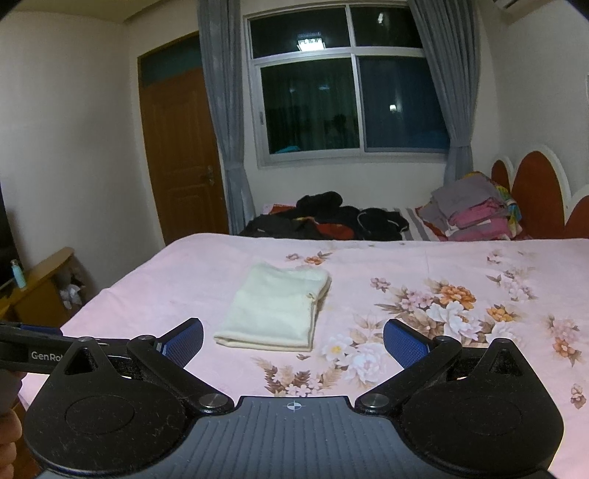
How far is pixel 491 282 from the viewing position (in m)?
0.579

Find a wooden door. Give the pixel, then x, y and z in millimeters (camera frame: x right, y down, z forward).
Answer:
[177,154], at (-1139, -978, 2388)

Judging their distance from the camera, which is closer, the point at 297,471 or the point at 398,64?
the point at 297,471

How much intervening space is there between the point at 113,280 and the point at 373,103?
9.500 feet

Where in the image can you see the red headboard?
[534,195]

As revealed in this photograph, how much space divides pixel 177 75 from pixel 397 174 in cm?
224.7

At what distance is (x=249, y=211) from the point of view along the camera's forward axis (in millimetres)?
2367

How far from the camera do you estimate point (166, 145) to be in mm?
2368

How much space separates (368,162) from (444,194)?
691 mm

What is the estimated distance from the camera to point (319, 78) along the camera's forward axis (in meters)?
1.972

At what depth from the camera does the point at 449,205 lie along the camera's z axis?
1.673m

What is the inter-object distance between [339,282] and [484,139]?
2159 mm

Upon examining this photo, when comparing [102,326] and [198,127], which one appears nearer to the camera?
[102,326]

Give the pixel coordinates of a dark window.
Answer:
[350, 99]

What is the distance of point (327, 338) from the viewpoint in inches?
19.49

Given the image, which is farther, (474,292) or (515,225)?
(515,225)

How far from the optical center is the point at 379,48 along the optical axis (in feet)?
5.721

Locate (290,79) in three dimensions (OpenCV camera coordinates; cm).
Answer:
(-2.9, -150.4, 201.7)

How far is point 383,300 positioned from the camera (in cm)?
58.4

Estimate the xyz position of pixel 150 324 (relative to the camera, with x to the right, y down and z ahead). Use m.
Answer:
(-0.320, 0.155, 0.539)
